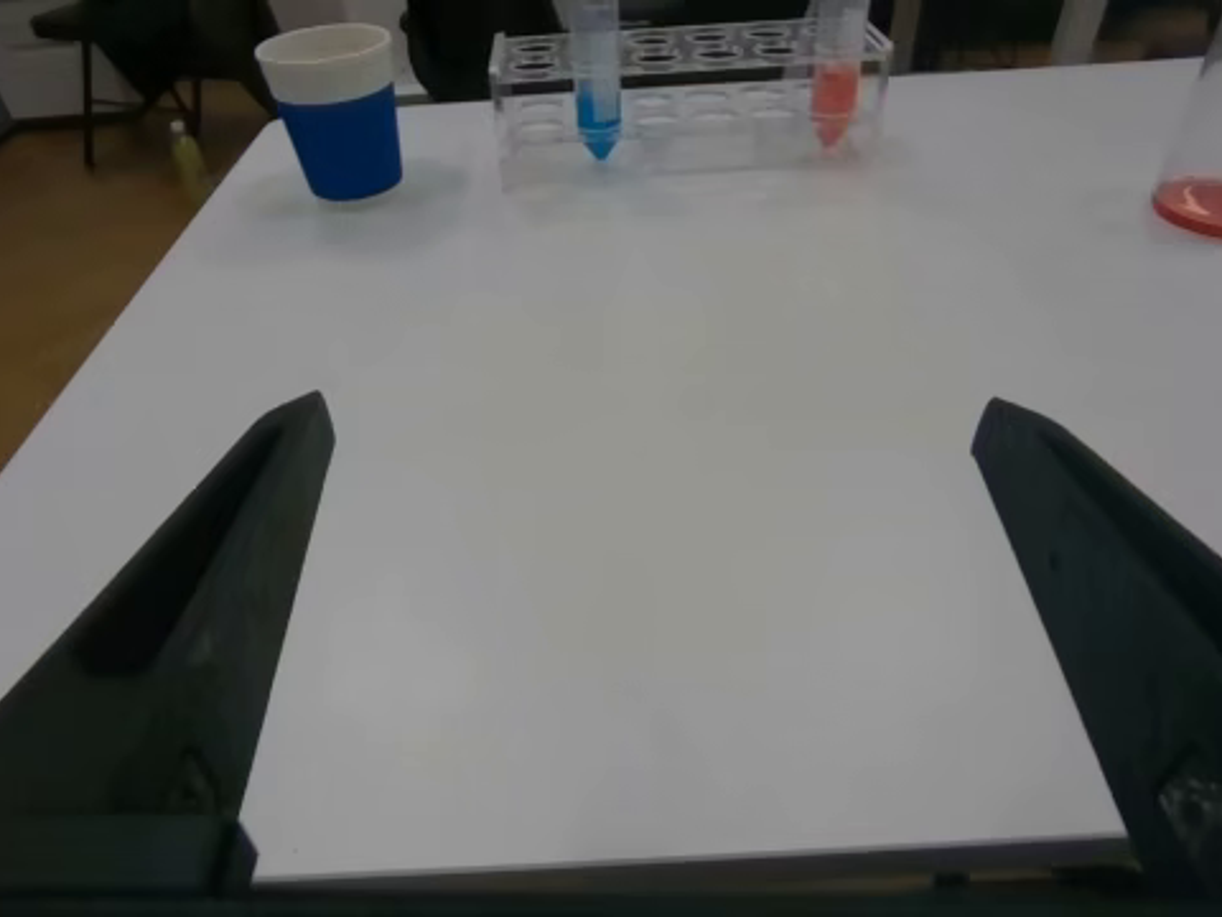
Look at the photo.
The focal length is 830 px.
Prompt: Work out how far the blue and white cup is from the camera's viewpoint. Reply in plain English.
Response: Roughly 17.9 inches.

